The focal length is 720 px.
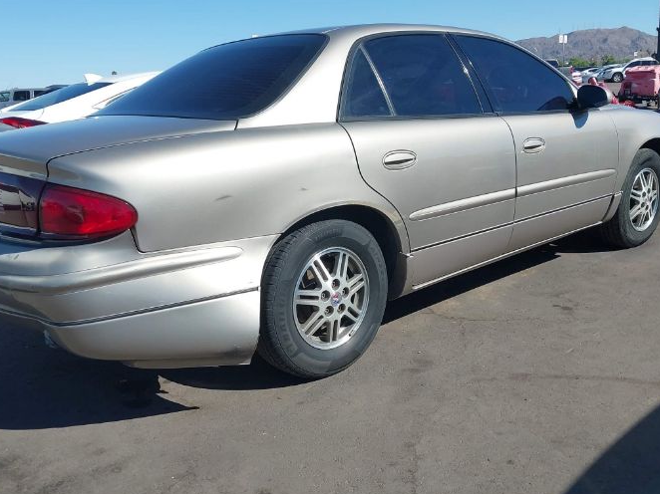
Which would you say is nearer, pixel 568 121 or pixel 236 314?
pixel 236 314

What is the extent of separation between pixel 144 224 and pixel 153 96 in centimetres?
134

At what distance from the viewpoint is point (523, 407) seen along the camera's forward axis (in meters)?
3.10

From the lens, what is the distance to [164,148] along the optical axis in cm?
280

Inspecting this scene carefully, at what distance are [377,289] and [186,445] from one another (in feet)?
3.93

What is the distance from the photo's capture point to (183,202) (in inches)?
108

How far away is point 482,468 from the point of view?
8.72ft

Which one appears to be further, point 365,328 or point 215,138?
point 365,328

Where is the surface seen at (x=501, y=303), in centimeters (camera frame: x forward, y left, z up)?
(440, -104, -34)

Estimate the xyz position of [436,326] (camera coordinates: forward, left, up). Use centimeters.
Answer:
(409, -60, -45)

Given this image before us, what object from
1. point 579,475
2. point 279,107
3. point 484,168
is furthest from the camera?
point 484,168

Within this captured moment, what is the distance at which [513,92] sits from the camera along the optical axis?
4388mm

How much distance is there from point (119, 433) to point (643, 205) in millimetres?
4203

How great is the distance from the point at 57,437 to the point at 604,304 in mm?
3118

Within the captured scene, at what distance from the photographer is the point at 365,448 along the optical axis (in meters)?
2.80

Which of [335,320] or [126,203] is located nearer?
[126,203]

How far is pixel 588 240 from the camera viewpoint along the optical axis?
5686 millimetres

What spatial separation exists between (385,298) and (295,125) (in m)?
0.98

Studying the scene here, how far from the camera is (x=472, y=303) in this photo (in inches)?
174

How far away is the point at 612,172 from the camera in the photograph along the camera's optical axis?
4944 mm

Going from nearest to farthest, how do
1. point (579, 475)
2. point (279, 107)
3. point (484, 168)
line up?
point (579, 475) < point (279, 107) < point (484, 168)

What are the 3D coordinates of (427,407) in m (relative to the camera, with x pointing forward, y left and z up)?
(3.12, -0.42, -0.70)

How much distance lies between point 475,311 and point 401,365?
904mm
